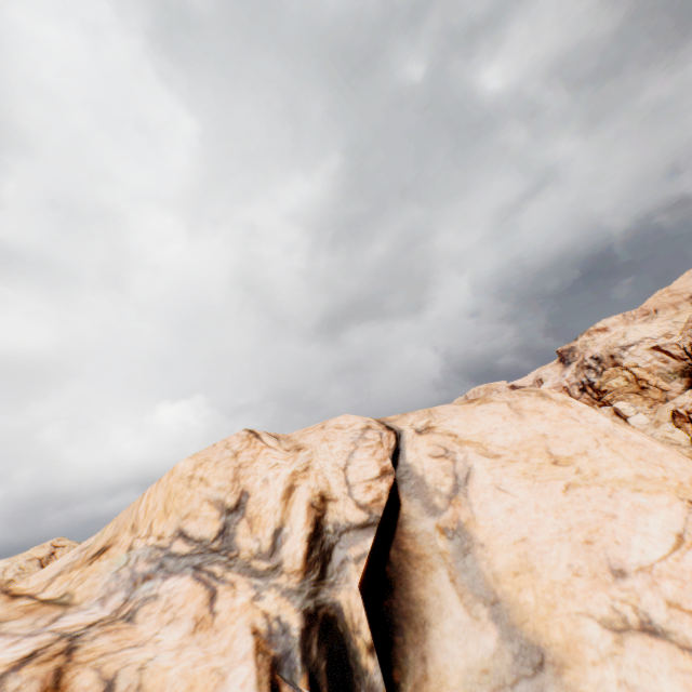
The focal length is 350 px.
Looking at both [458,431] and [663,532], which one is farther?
[458,431]

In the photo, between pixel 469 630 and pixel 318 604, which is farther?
pixel 469 630

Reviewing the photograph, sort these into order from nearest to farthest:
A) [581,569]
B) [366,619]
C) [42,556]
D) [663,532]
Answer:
[366,619]
[581,569]
[663,532]
[42,556]

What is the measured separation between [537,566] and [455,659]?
7.29ft

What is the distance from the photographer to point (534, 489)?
782cm

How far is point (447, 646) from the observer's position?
5.58 m

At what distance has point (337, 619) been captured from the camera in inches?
189

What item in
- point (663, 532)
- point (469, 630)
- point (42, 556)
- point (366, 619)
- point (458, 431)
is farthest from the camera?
point (42, 556)

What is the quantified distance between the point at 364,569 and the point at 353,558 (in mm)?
311

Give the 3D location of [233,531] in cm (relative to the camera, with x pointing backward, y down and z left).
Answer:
(-594, 318, 194)

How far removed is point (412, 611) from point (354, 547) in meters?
1.57

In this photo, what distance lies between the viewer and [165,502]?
6.78m

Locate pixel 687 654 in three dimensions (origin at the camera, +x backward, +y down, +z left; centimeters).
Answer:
(-509, 454, -502)

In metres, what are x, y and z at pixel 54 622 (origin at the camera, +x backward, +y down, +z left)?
(-4.43, 3.54, 3.73)

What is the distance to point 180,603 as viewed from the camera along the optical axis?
4824 millimetres

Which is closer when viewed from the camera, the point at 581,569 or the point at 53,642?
the point at 53,642

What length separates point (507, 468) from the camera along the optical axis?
27.6ft

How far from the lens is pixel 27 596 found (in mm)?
4977

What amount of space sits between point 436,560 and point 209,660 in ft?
14.1

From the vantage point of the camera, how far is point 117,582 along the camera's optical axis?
5215 mm

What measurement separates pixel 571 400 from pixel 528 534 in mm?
6213

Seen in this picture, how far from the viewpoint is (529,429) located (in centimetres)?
973

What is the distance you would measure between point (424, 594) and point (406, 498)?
1.98m
